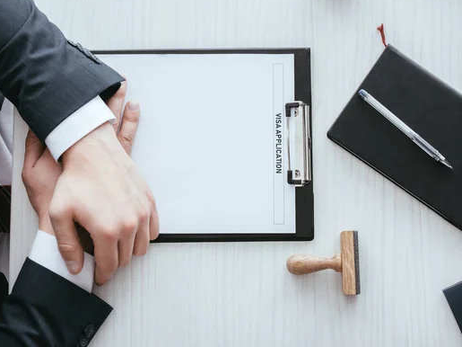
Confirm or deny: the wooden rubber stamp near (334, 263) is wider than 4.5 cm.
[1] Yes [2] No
1

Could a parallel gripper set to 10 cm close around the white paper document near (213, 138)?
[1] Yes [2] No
2

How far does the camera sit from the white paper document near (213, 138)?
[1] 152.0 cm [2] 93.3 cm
2

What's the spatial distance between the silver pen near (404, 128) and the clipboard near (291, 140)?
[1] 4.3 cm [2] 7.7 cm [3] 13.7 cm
3

